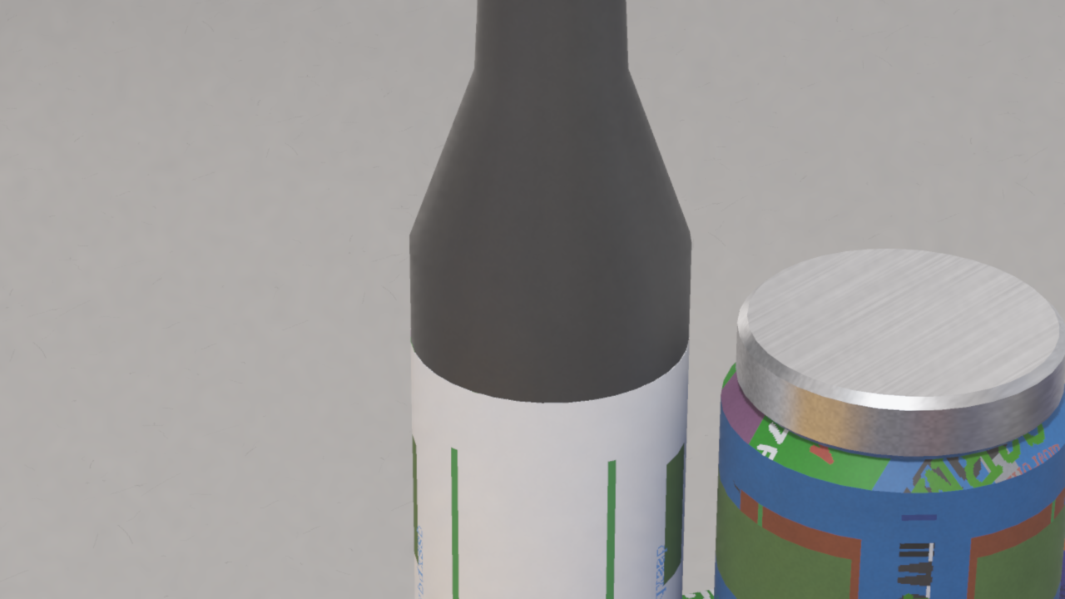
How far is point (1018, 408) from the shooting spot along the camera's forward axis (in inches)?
27.10

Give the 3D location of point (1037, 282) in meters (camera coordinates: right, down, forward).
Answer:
(0.430, -0.014, 2.817)

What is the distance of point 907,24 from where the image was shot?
130.01 inches

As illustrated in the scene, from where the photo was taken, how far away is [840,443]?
68.8cm

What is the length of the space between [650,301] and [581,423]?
0.030 metres

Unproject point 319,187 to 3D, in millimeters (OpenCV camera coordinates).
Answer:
(-191, -100, 2975)

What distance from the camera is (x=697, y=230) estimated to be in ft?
9.517

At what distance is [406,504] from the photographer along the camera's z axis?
2498 millimetres

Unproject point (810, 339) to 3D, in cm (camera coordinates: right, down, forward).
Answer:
(5.9, 0.9, 70.2)

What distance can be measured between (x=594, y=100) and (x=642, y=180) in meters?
0.021

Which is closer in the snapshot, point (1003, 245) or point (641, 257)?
point (641, 257)

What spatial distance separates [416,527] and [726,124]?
238.4 centimetres

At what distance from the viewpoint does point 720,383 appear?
2.661 metres

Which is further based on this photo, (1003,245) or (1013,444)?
(1003,245)

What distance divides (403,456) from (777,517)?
1866 millimetres

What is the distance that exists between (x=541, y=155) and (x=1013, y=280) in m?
0.119

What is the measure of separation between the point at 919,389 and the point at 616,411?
2.49 inches

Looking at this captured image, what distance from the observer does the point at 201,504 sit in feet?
8.193

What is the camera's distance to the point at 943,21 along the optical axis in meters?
3.310

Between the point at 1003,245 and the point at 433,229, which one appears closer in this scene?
the point at 433,229

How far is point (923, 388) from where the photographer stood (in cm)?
68.4
